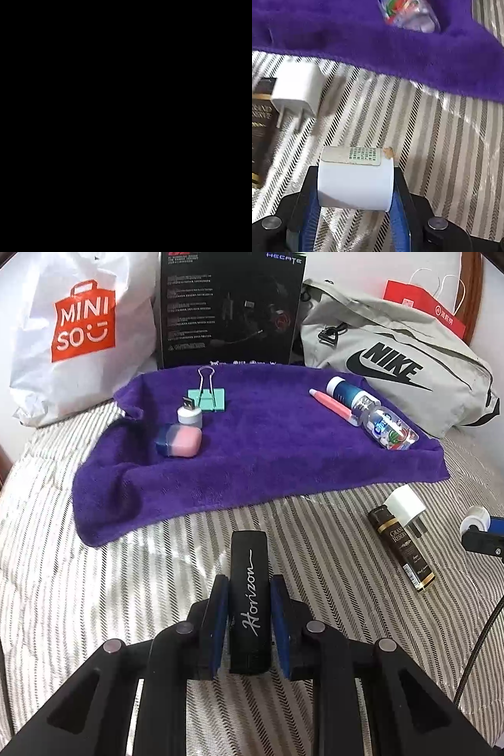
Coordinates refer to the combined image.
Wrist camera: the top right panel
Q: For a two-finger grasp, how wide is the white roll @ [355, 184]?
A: ~3.1 centimeters.
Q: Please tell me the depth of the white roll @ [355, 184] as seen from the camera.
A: ~10.1 centimeters.
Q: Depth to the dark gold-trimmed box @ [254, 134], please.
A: ~15.5 centimeters.
